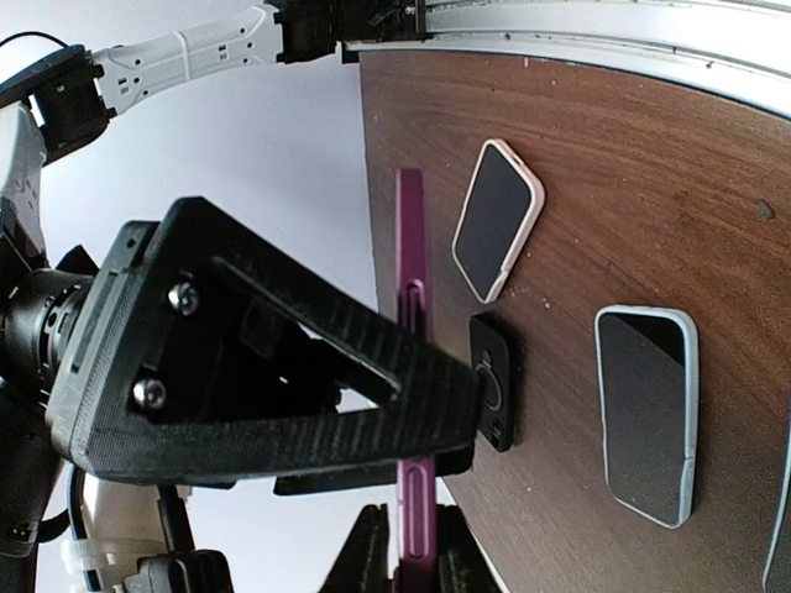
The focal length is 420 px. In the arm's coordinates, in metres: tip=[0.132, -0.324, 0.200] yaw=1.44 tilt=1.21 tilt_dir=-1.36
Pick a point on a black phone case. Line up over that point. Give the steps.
Black phone case: pixel (492, 342)
Where the gripper would land: (778, 324)
Offset right in the image ≈ -0.195 m
Offset up in the image ≈ -0.194 m
Image right, in the arm's axes = (cos(yaw), sin(yaw)) = (cos(1.44), sin(1.44)) = (0.130, 0.991)
Image up, in the arm's axes = (-sin(yaw), cos(yaw)) = (-0.991, 0.130)
Move = offset right × image right + offset up × image up = -0.195 × (0.130, 0.991) + (-0.194) × (-0.991, 0.130) = (0.167, -0.218) m
Target = tip + move = (0.132, -0.324) + (0.167, -0.218) = (0.299, -0.542) m
Distance to move = √(0.167² + (-0.218)²) = 0.275 m
Lined up before the move (within 0.02 m)? 0.275 ≥ 0.02, so no
